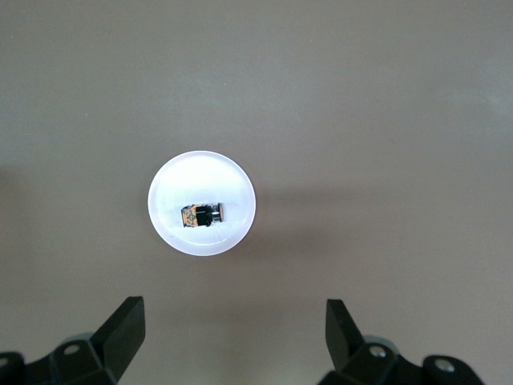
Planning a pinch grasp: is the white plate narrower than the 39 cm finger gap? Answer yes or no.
Yes
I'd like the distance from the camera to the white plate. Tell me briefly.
Roughly 54.3 cm from the viewpoint.
